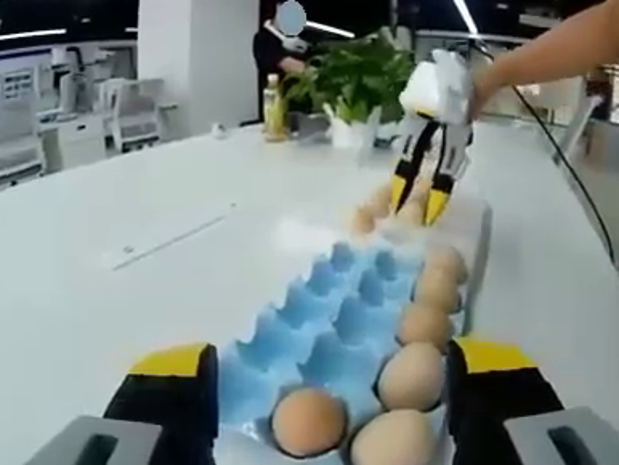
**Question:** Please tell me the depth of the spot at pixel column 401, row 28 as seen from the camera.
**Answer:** About 1856 mm.

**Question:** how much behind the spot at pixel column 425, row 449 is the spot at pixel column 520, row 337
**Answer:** About 115 mm.

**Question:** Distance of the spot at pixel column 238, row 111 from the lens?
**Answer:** About 3167 mm.

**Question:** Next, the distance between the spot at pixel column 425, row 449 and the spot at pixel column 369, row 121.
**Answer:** About 832 mm.

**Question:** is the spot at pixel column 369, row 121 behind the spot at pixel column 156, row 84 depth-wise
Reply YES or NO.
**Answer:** NO.

